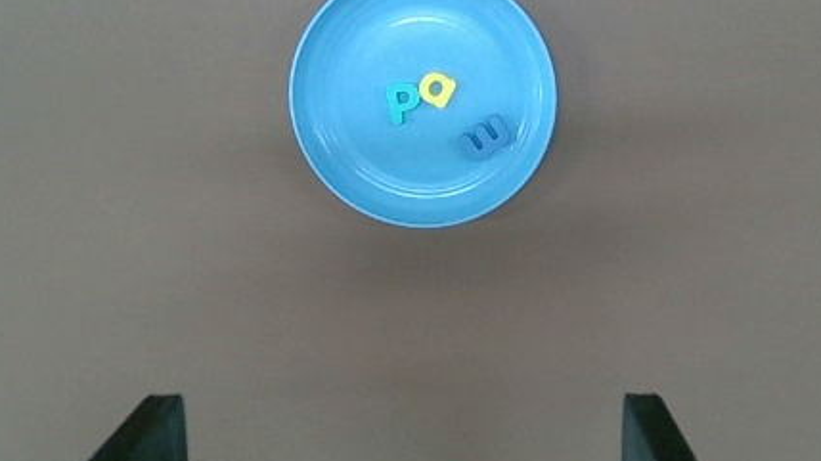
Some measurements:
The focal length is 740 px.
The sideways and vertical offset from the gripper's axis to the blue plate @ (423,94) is 13 millimetres to the left and 54 millimetres up.
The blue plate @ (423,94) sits 408 millimetres from the gripper's fingertips.
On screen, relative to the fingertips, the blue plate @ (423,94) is higher.
